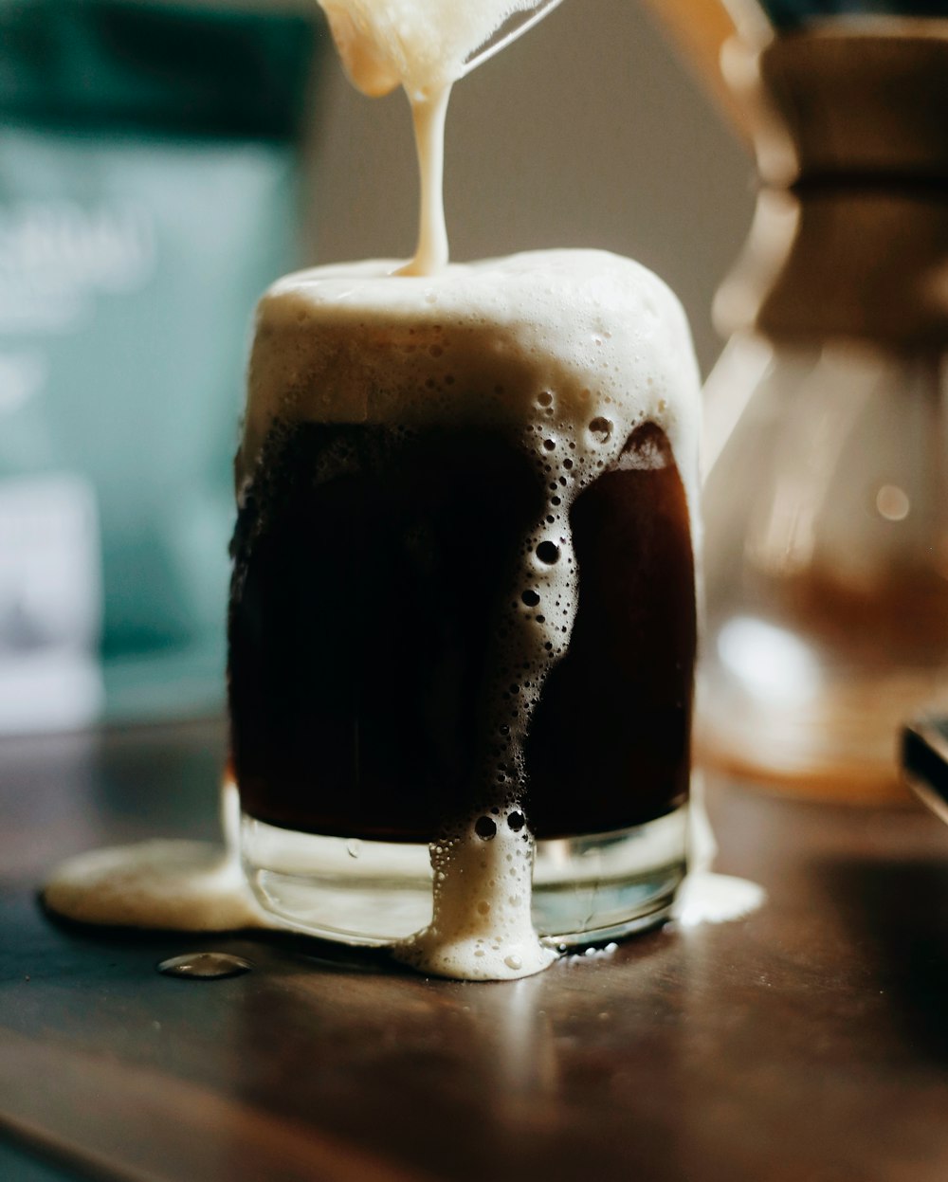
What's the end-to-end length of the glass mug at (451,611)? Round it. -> Maybe 4in.
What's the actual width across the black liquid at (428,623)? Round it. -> Maybe 3in.
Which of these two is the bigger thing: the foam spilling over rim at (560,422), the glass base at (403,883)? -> The foam spilling over rim is physically larger.
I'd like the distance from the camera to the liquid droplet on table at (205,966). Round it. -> About 15in from the camera.
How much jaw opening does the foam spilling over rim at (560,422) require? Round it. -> Approximately 3in.
